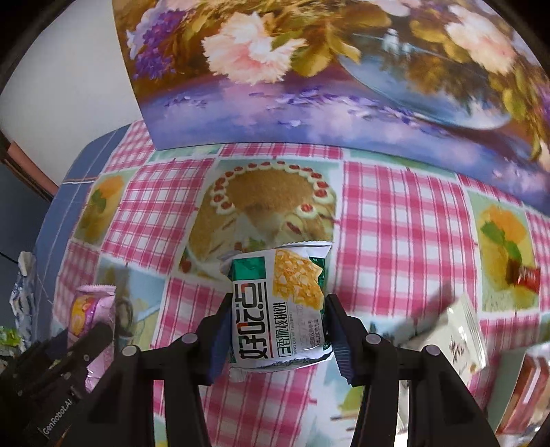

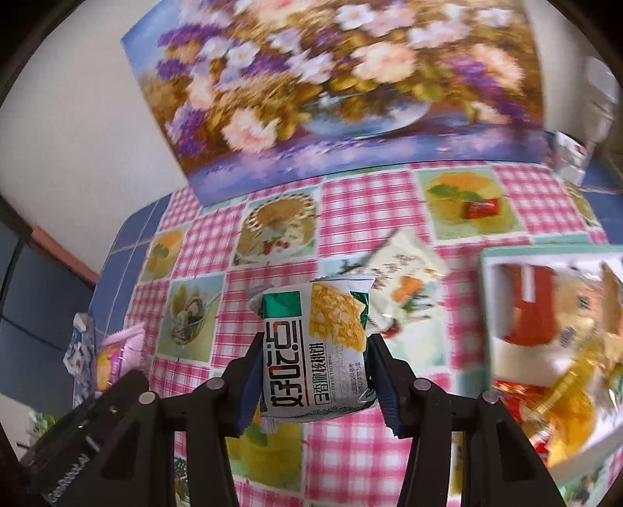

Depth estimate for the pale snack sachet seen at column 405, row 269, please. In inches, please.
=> 8.1
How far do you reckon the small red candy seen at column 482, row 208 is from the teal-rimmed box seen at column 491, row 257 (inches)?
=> 2.6
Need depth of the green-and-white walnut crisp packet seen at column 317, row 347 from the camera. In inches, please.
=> 4.0
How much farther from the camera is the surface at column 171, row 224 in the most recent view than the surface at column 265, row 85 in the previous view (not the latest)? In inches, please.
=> 11.1
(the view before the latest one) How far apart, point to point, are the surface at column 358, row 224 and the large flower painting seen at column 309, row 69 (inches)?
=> 5.1
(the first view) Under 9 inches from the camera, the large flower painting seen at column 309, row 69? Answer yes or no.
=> Yes.
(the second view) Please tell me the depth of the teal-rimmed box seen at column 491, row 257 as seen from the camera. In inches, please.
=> 7.0
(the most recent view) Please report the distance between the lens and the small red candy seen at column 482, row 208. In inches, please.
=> 8.1
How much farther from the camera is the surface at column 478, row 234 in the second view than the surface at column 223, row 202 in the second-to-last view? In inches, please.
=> 1.5
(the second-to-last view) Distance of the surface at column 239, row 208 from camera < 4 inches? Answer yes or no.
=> No.
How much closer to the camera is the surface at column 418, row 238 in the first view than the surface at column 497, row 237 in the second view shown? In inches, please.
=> 2.7
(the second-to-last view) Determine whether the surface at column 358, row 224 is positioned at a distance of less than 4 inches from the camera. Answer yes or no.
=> No.
